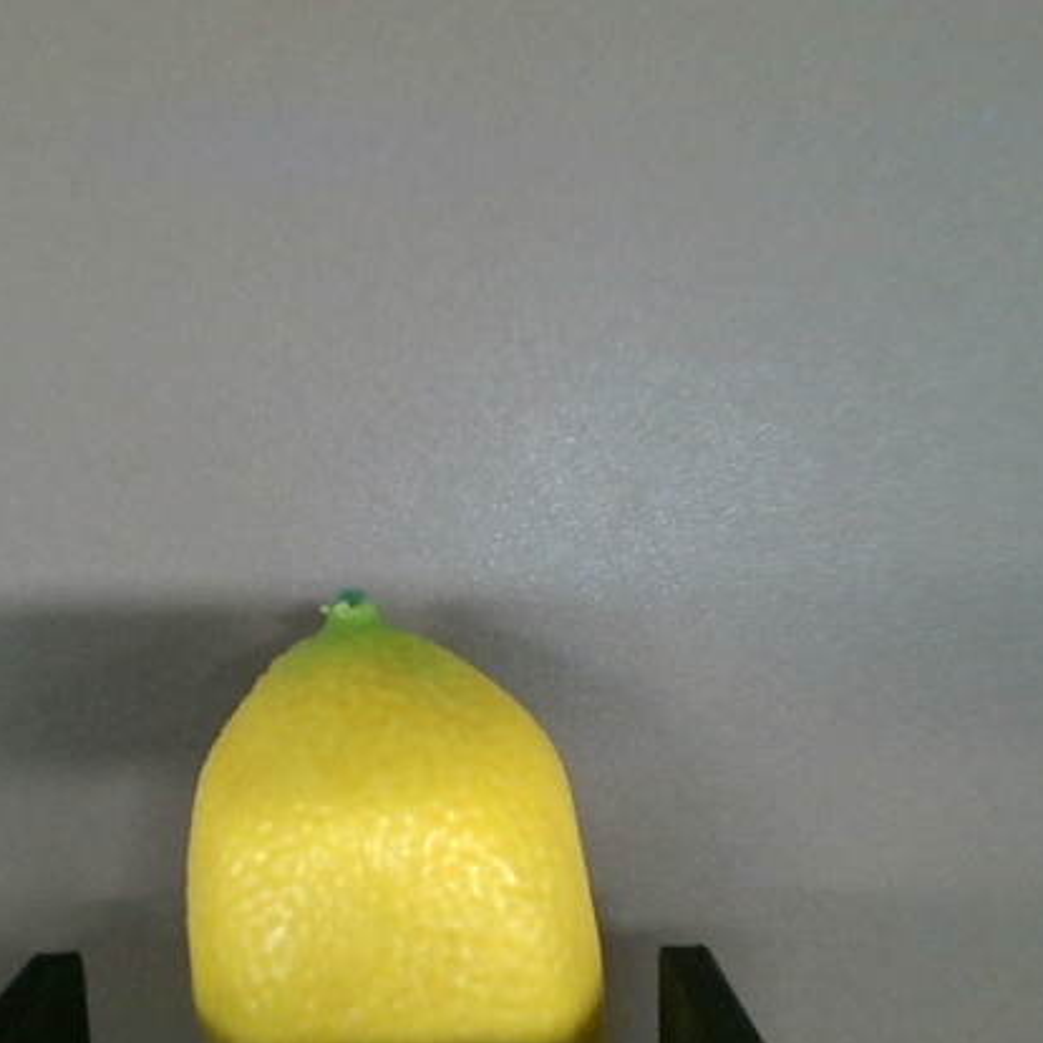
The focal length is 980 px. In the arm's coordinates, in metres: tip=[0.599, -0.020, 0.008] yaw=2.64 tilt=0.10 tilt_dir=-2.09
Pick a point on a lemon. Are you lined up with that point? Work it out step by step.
Lemon: pixel (396, 923)
Spot straight below the gripper: (374, 963)
Gap right in the picture: about 0.006 m
Gap up in the picture: about 0.022 m
Picture right, in the arm's axes = (cos(yaw), sin(yaw)) = (cos(2.64), sin(2.64)) = (-0.877, 0.481)
Picture up, in the arm's axes = (-sin(yaw), cos(yaw)) = (-0.481, -0.877)
Move = gap right * picture right + gap up * picture up = 0.006 * (-0.877, 0.481) + 0.022 * (-0.481, -0.877) = (-0.016, -0.016) m
New position = tip + move = (0.599, -0.020) + (-0.016, -0.016) = (0.583, -0.036) m
Length of the move = sqrt((-0.016)^2 + (-0.016)^2) = 0.023 m
Lined up (within 0.02 m)? 0.023 >= 0.02, so no
